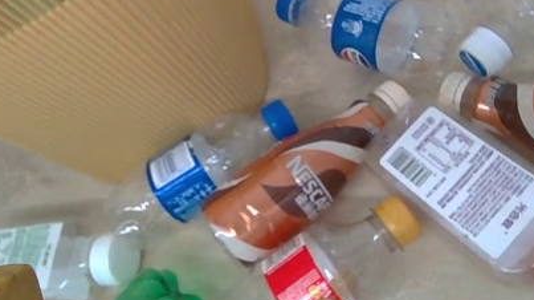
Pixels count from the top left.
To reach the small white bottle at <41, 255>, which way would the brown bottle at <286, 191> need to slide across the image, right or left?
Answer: left
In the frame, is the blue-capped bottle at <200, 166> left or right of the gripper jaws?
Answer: left
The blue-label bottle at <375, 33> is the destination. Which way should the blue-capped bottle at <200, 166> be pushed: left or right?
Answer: right
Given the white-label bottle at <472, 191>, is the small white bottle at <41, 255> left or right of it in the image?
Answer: left
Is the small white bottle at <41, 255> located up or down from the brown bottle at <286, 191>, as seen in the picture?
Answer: down
